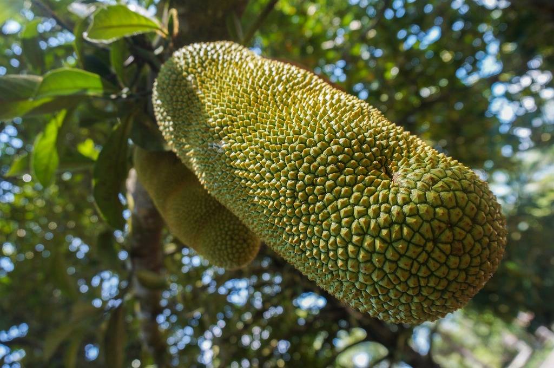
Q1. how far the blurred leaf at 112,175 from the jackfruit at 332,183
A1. About 37.7 cm.

